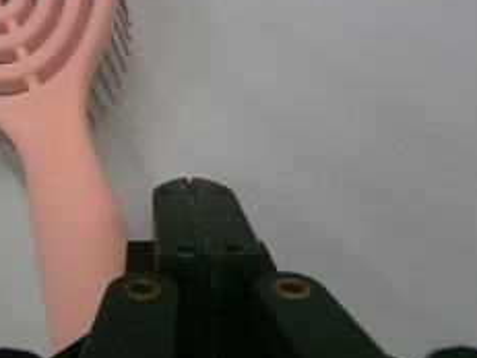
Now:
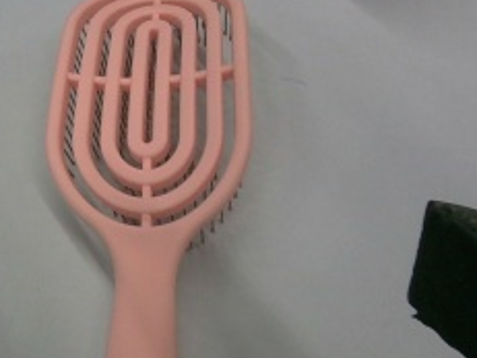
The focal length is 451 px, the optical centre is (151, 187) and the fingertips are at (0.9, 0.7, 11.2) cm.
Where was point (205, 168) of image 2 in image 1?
[73, 4]
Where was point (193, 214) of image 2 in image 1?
[78, 52]
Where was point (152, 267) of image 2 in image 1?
[55, 121]
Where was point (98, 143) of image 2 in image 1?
out of view
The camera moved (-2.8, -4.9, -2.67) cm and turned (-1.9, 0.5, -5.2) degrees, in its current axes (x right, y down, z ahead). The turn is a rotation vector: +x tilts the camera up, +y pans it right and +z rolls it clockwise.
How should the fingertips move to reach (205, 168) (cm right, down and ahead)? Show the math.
Same point in image 1: (73, 4)
Lens distortion: small
Without the rotation = (73, 4) rotated by (1.9, -0.5, 5.2) degrees = (86, -21)
Parallax in y = -21 - 168 = -189 px
Pixels from centre = -21 - 187 = -208 px
Depth = (focal length × move down - pixels from centre × move ahead) / parallax = (451 × (-4.9) - (-208) × (-2.67)) / (-189) = (-2209.9 - 555.36) / (-189) = -2765.26 / (-189) = 14.6 cm
Right of the camera = (x - centre x) × depth / focal length = (205 - 151) × 14.6 / 451 = 1.7 cm
Down from the camera = (y - centre y) × depth / focal length = (168 - 187) × 14.6 / 451 = -0.6 cm
Offset = (right, down, depth) - fingertips = (1.7, -0.6, 14.6) - (0.9, 0.7, 11.2) = (0.8, -1.3, 3.4) cm
Would the fingertips close on that exact spot? no
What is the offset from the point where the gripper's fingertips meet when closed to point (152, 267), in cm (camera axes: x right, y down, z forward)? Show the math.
Same point in image 1: (55, 121)
Lens distortion: small
Without the rotation = (55, 121) rotated by (1.9, -0.5, 5.2) degrees = (57, 97)
Parallax in y = 97 - 267 = -170 px
Pixels from centre = 97 - 187 = -90 px
Depth = (focal length × move down - pixels from centre × move ahead) / parallax = (451 × (-4.9) - (-90) × (-2.67)) / (-170) = (-2209.9 - 240.3) / (-170) = -2450.2 / (-170) = 14.4 cm
Right of the camera = (x - centre x) × depth / focal length = (152 - 151) × 14.4 / 451 = 0.0 cm
Down from the camera = (y - centre y) × depth / focal length = (267 - 187) × 14.4 / 451 = 2.6 cm
Offset = (right, down, depth) - fingertips = (0.0, 2.6, 14.4) - (0.9, 0.7, 11.2) = (-0.9, 1.9, 3.2) cm
Would the fingertips close on that exact spot? no
